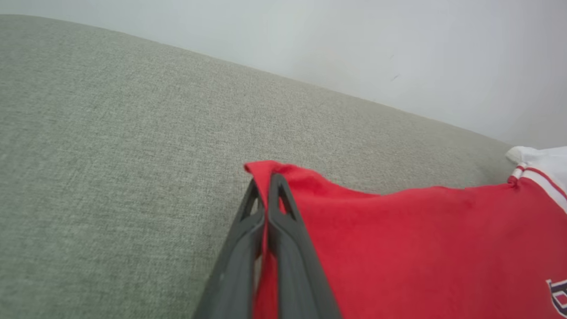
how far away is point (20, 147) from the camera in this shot 113 millimetres
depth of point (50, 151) 118 millimetres
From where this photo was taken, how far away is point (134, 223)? 109 millimetres
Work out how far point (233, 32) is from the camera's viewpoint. 424 millimetres
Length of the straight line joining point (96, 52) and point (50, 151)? 126 millimetres
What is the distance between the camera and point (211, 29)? 414 millimetres
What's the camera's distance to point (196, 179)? 139 millimetres
